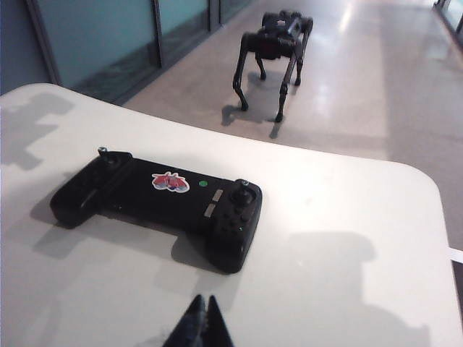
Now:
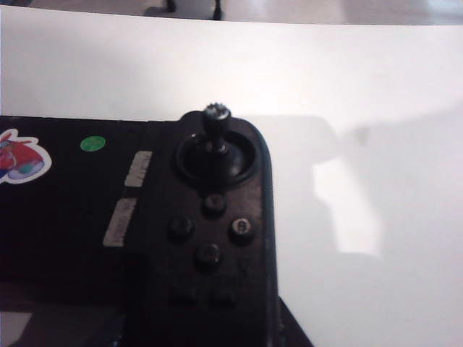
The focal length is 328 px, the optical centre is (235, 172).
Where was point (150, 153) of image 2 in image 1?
[222, 191]
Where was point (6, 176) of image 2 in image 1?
[175, 189]
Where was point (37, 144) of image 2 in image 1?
[185, 180]
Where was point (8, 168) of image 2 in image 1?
[175, 186]
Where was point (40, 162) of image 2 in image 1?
[186, 186]
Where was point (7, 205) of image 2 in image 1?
[176, 197]
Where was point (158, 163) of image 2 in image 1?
[224, 192]
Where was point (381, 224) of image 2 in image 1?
[304, 234]
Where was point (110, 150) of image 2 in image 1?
[208, 187]
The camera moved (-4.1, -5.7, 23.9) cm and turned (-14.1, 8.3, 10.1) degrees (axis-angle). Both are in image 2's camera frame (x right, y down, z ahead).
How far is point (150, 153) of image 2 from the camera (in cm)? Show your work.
Same point in image 1: (222, 191)
Lens distortion: small
Without the rotation = (222, 191) rotated by (14.1, -8.3, -10.1) degrees = (170, 116)
Parallax in y = 116 - 153 = -37 px
Pixels from centre = 116 - 172 = -56 px
Depth = (focal length · move down - pixels from centre · move ahead) / parallax = (328 · (-5.7) - (-56) · 23.9) / (-37) = (-1869.6 - (-1338.4)) / (-37) = -531.2 / (-37) = 14.4 cm
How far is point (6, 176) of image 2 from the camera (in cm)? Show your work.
Same point in image 1: (175, 189)
Lens distortion: small
Without the rotation = (175, 189) rotated by (14.1, -8.3, -10.1) degrees = (120, 122)
Parallax in x = 120 - 6 = 114 px
Pixels from centre = 120 - 235 = -115 px
Depth = (focal length · move right - pixels from centre · move ahead) / parallax = (328 · (-4.1) - (-115) · 23.9) / 114 = (-1344.8 - (-2748.5)) / 114 = 1403.7 / 114 = 12.3 cm
